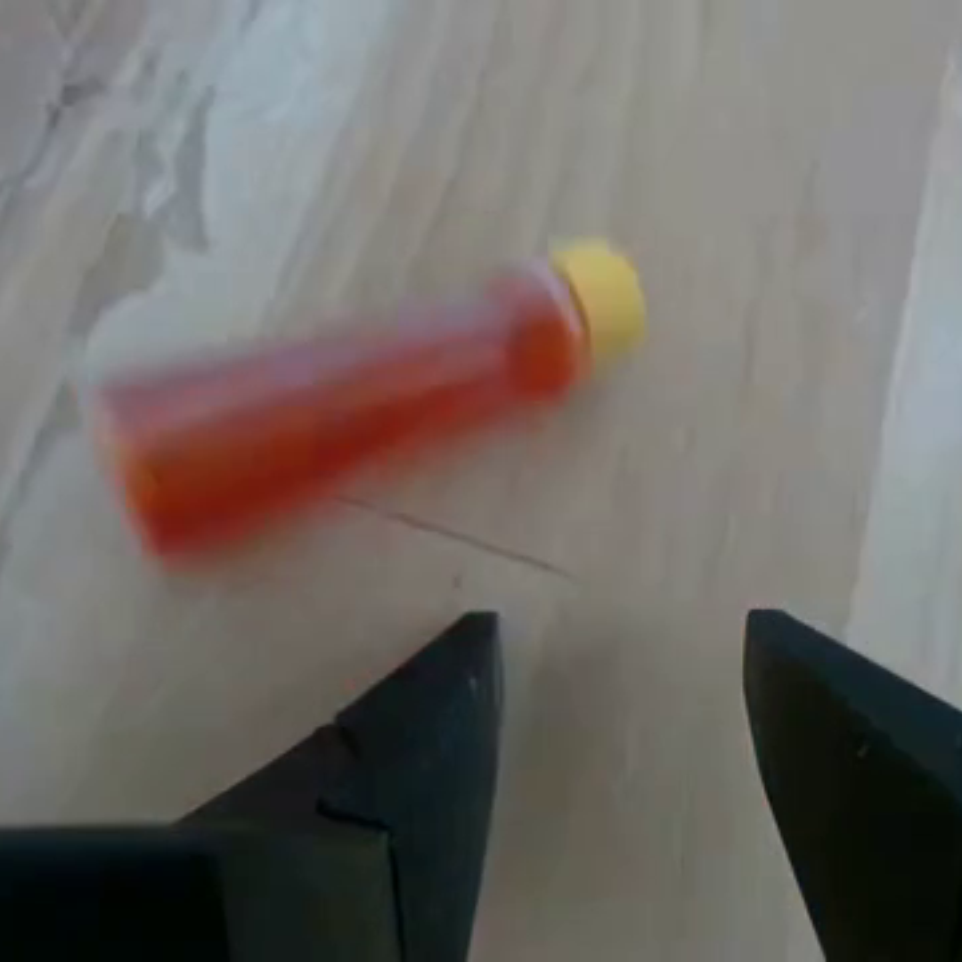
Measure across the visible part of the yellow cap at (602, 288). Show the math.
Real span ≈ 1.6 cm
Opposite edges: (583, 241), (627, 350)
Span in the image = √((627 − 583)² + (350 − 241)²) = 118 px
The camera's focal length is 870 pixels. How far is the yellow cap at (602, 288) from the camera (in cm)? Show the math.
Depth = focal length × real span / span in the image = 870 × 1.6 / 118 = 11.8 cm
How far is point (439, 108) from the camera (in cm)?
12.2
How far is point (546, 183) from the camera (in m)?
0.126
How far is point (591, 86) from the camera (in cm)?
13.2
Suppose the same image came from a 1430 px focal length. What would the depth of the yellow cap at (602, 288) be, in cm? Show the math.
Depth = focal length × real span / span in the image = 1430 × 1.6 / 118 = 19.4 cm
